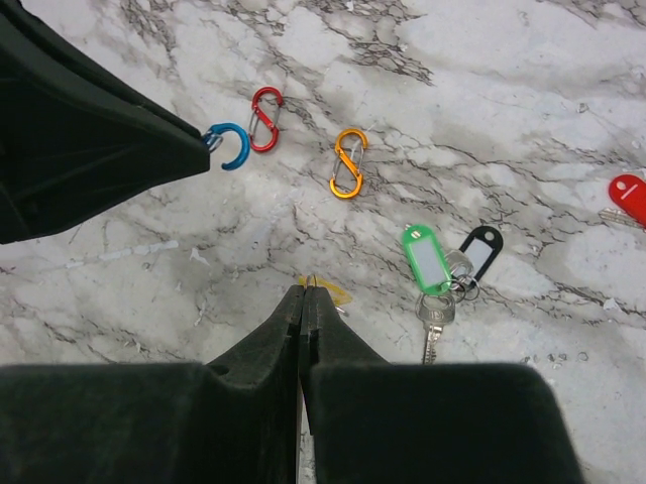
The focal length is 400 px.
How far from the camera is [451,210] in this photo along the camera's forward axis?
0.881 ft

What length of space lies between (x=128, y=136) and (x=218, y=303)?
0.152 metres

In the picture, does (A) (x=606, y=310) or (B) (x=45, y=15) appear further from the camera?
(B) (x=45, y=15)

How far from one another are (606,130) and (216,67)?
285mm

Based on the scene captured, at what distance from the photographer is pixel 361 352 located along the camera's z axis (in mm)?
84

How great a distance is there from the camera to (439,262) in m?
0.259

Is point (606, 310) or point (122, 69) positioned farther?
point (122, 69)

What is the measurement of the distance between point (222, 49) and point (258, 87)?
0.046 metres

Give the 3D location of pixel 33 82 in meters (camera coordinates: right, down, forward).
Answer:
(-0.081, -0.045, 0.109)

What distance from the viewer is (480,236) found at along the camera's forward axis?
0.261 meters

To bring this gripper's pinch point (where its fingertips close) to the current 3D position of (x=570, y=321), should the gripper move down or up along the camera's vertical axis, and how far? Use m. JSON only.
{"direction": "down", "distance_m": 0.030}

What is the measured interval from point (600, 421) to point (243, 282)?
0.240 m

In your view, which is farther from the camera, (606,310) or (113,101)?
(606,310)

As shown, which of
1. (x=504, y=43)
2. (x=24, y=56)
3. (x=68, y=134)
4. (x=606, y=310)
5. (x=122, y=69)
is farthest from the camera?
(x=122, y=69)

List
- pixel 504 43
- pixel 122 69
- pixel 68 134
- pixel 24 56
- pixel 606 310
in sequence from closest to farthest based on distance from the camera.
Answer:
pixel 24 56, pixel 68 134, pixel 606 310, pixel 504 43, pixel 122 69

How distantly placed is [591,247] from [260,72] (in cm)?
26.4

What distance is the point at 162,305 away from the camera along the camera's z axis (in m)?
0.283

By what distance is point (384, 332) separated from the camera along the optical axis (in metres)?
0.261

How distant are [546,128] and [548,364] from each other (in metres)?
0.157

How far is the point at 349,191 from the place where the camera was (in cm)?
27.9

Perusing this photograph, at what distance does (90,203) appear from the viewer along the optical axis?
0.521ft

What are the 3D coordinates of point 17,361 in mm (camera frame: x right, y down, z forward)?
(-226, 87, 289)

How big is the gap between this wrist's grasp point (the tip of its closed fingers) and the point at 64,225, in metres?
0.097

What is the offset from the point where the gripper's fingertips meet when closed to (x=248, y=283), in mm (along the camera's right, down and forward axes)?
(-46, 10, 128)

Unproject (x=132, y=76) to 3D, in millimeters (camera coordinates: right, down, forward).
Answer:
(-155, -136, 318)

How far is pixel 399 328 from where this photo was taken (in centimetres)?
26.0

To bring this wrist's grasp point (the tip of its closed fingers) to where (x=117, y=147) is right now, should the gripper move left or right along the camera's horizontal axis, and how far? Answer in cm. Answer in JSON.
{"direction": "left", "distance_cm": 7.3}
